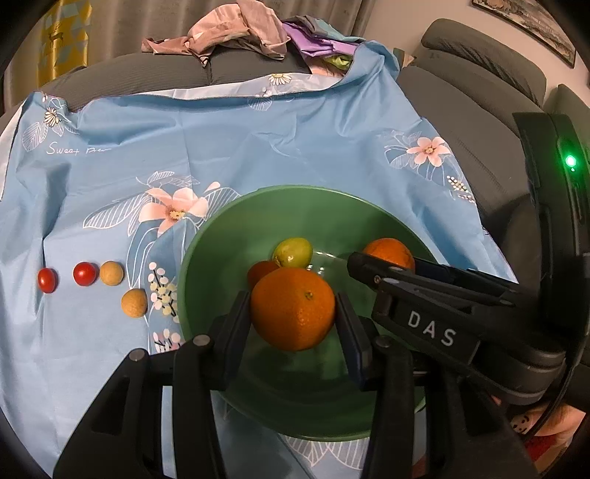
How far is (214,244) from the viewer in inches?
6.56

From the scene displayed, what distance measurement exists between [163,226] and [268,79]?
43.3 centimetres

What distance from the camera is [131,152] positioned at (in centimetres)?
32.6

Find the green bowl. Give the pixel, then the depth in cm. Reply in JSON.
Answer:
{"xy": [221, 236], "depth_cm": 17.3}

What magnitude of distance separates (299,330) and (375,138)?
54.5cm

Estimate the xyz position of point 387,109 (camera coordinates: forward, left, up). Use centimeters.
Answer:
(51.8, -25.7, 36.8)

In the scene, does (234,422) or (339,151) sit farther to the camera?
(339,151)

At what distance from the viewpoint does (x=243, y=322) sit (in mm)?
93

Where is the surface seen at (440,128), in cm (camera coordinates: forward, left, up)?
(47.9, -40.6, 31.7)

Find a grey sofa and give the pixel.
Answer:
(472, 96)

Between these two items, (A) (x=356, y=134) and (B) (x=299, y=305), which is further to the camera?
(A) (x=356, y=134)

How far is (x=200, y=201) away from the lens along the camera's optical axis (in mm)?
226

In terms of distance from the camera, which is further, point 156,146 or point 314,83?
point 314,83

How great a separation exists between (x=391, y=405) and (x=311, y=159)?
0.413m

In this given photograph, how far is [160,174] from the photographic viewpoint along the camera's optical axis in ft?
0.942

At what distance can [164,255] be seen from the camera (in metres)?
0.179

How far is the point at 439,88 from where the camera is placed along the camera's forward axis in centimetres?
51.2

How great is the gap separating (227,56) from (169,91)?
17.5 centimetres

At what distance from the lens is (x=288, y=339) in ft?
0.320
